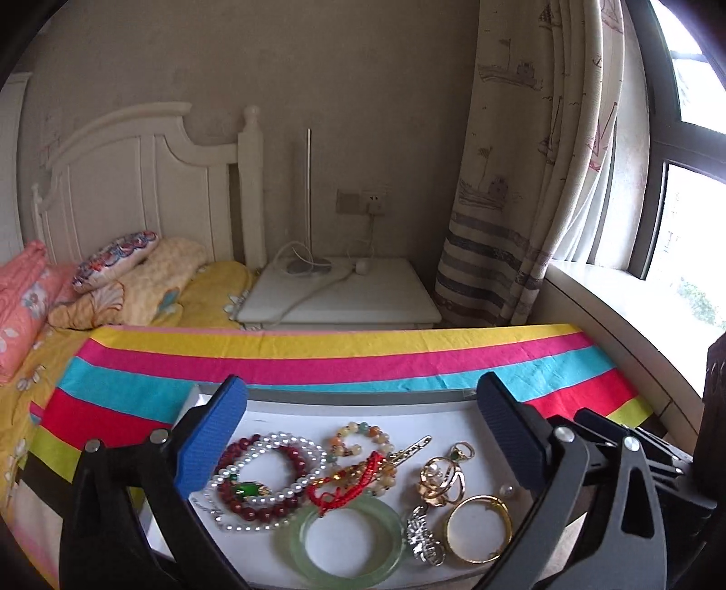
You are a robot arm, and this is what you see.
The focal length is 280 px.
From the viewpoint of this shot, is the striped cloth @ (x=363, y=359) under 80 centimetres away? Yes
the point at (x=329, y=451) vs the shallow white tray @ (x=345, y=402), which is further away The shallow white tray @ (x=345, y=402)
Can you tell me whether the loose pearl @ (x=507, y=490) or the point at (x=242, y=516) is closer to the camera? The point at (x=242, y=516)
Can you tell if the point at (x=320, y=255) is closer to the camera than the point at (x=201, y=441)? No
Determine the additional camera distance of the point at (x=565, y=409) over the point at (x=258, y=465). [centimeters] 5.5 centimetres
